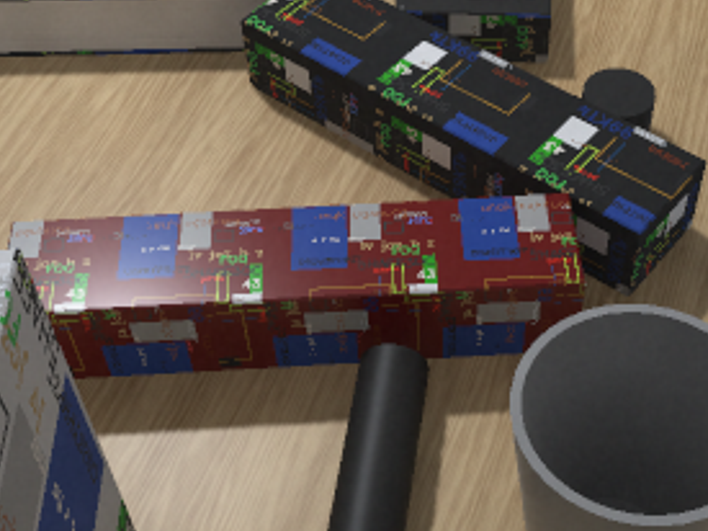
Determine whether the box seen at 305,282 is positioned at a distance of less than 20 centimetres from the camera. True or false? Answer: False.
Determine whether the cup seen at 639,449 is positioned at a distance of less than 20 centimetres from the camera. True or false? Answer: False.
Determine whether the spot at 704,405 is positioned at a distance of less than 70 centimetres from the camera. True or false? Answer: True.
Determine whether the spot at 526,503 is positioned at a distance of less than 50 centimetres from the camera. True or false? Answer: True.
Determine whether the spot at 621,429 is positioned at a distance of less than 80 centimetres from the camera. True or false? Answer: True.
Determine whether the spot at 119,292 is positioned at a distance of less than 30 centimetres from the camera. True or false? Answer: False.
